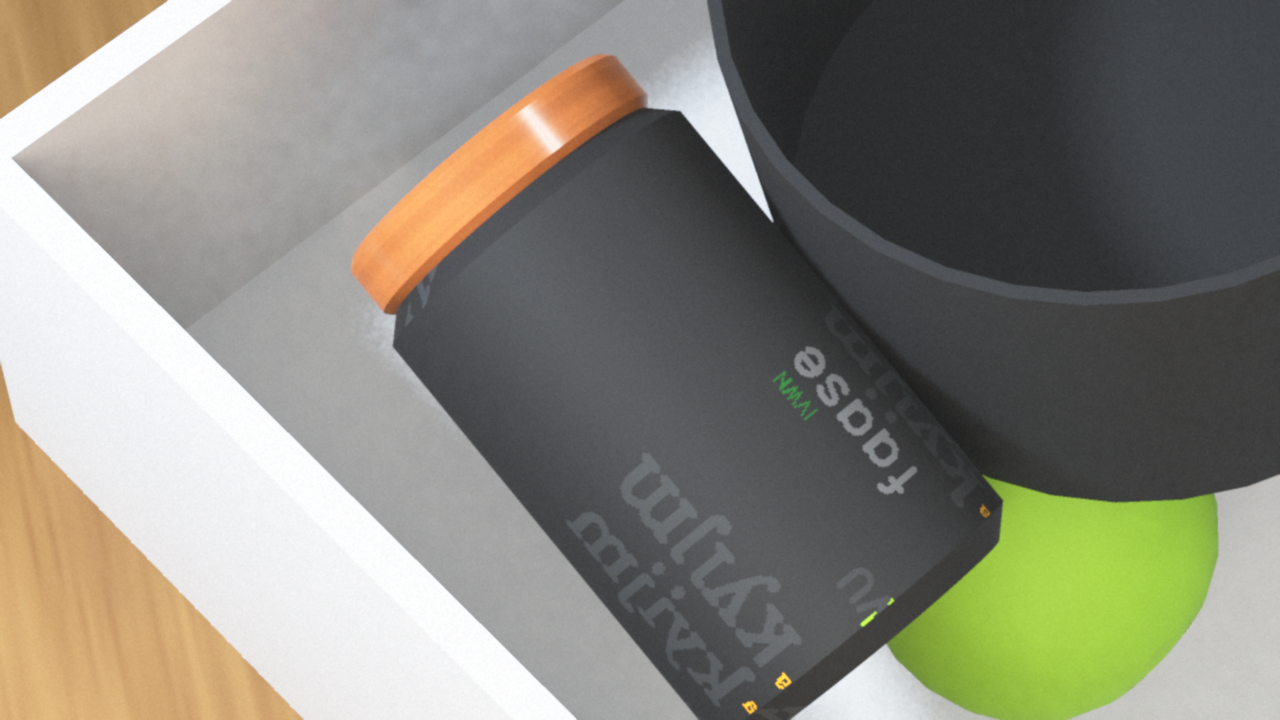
the spot at pixel (553, 461) depth (from camera): 76.2 cm
distance camera to the jar located at (675, 396): 75.0 cm
distant one of the spot at pixel (448, 71), the spot at pixel (658, 503): the spot at pixel (448, 71)
depth to the spot at pixel (833, 181): 85.4 cm
d(the jar located at (675, 396), the spot at pixel (833, 181)): 12.0 cm
the spot at pixel (756, 7) range from camera: 81.2 cm
true distance the spot at pixel (1006, 580) to the spot at pixel (658, 503): 10.0 cm
the spot at pixel (448, 71) distance from the spot at pixel (360, 232): 4.7 cm
